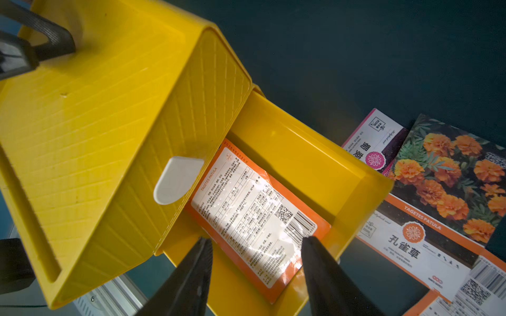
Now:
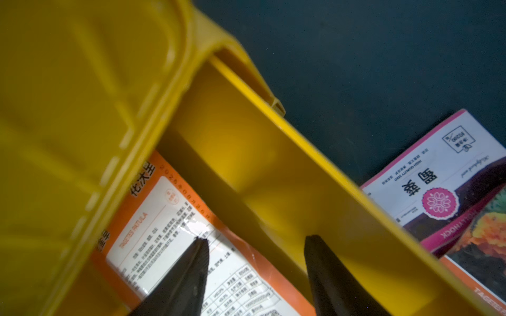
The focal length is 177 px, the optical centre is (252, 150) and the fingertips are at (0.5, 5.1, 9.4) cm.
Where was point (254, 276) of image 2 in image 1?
[270, 188]
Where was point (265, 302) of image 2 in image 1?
[276, 203]
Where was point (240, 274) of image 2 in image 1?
[263, 190]
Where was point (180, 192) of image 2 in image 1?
[233, 153]
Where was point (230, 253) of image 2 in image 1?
[257, 180]
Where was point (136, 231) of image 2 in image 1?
[210, 178]
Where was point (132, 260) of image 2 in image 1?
[207, 196]
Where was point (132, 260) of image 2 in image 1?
[208, 196]
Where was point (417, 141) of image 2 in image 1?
[356, 128]
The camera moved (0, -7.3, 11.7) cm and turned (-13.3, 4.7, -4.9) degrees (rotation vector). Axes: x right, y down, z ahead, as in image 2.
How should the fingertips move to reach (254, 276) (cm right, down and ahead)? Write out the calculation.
Same point in image 1: (270, 188)
Lens distortion: small
Without the rotation = (270, 188) rotated by (13.3, -4.7, 4.9) degrees = (254, 147)
Parallax in y = 147 − 276 = -129 px
Pixels from centre = 147 − 150 = -3 px
Depth = (focal length × move down − pixels from centre × move ahead) ÷ parallax = (177 × (-7.3) − (-3) × 11.7) ÷ (-129) = (-1292.1 − (-35.1)) ÷ (-129) = -1257 ÷ (-129) = 9.7 cm
Right of the camera ≈ 0.1 cm
Down from the camera ≈ 6.4 cm
From the fingertips = (right, down, depth) − fingertips = (0.1, 6.4, 9.7) − (0.5, 5.1, 9.4) = (-0.4, 1.3, 0.3) cm
Between the fingers? maybe
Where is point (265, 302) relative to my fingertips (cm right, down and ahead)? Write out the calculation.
Same point in image 1: (276, 203)
Lens distortion: small
Without the rotation = (276, 203) rotated by (13.3, -4.7, 4.9) degrees = (258, 161)
Parallax in y = 161 − 302 = -141 px
Pixels from centre = 161 − 150 = 11 px
Depth = (focal length × move down − pixels from centre × move ahead) ÷ parallax = (177 × (-7.3) − 11 × 11.7) ÷ (-141) = (-1292.1 − 128.7) ÷ (-141) = -1420.8 ÷ (-141) = 10.1 cm
Right of the camera ≈ 0.7 cm
Down from the camera ≈ 8.1 cm
From the fingertips = (right, down, depth) − fingertips = (0.7, 8.1, 10.1) − (0.5, 5.1, 9.4) = (0.2, 3.0, 0.7) cm
Between the fingers? no
